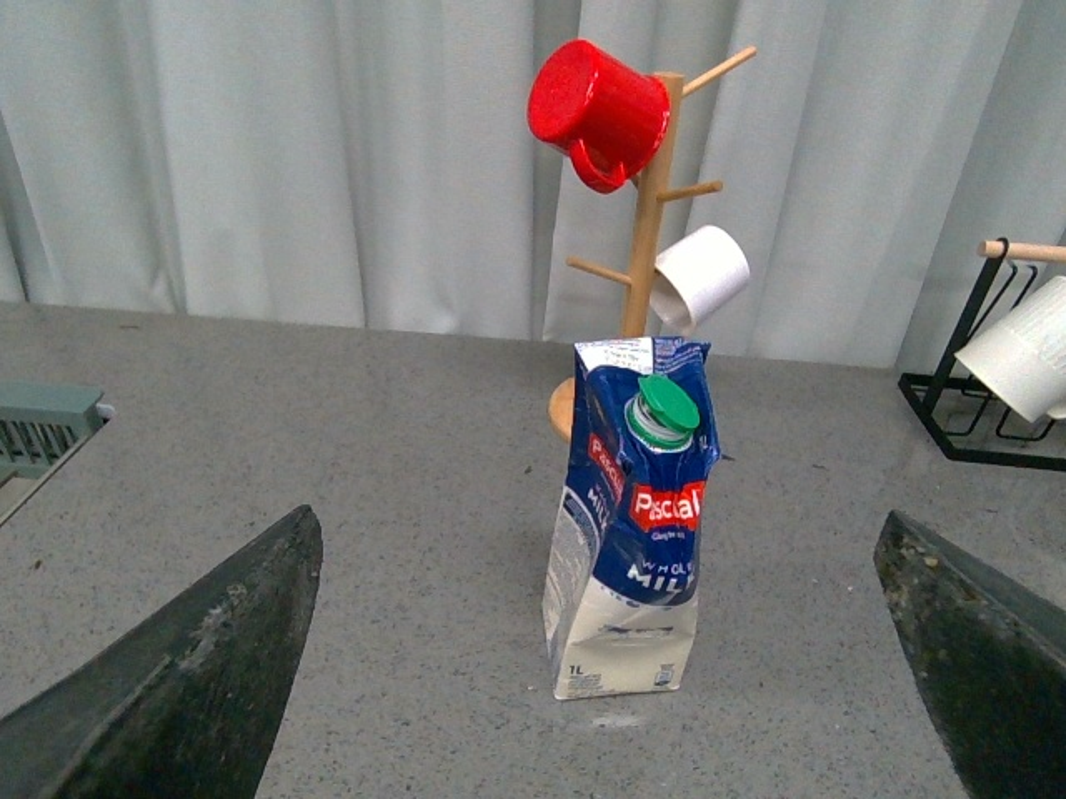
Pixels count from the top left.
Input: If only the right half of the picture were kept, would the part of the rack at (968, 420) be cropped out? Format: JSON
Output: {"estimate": "no"}
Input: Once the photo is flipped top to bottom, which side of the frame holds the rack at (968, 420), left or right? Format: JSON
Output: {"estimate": "right"}
